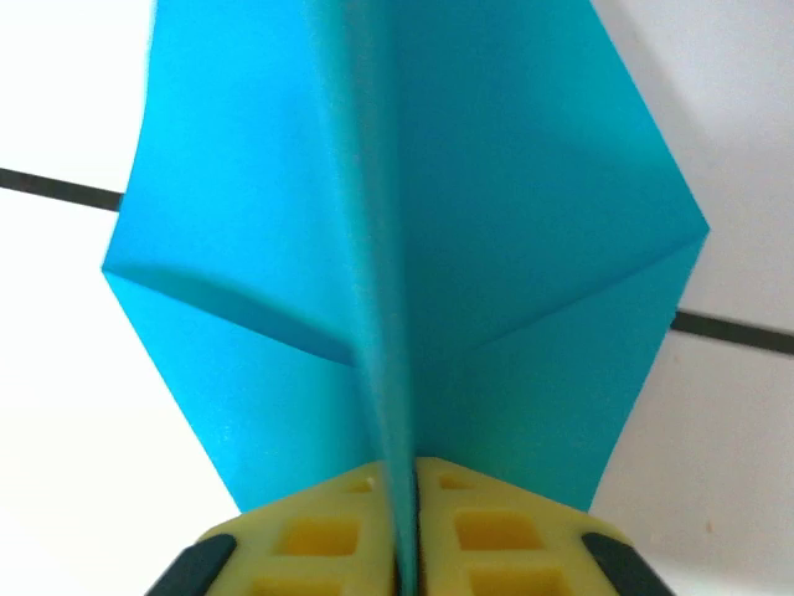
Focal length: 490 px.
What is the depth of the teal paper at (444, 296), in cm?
8.5
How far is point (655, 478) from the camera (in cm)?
8.7
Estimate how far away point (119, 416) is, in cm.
10.3
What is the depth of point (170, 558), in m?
0.106
